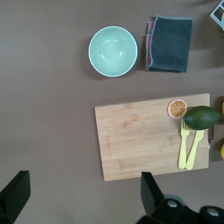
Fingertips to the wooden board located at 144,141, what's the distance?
422mm.
